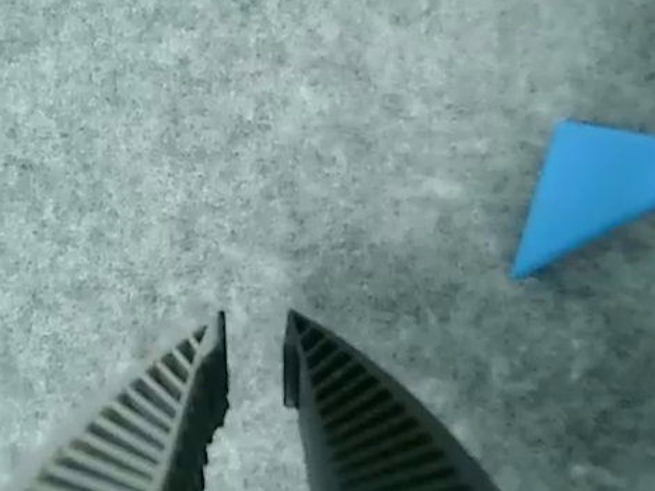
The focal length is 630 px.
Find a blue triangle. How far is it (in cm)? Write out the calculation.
Position in the image: (612, 190)
Endpoints: (577, 122), (628, 220)
Size in the image = √((628 − 577)² + (220 − 122)²) = 110 px
Actual size ≈ 2.1 cm
Distance from the camera = focal length × actual size / size in the image = 630 × 2.1 / 110 = 12.0 cm
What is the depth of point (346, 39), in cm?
14.0
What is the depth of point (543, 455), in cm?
12.4
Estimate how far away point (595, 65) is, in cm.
12.7
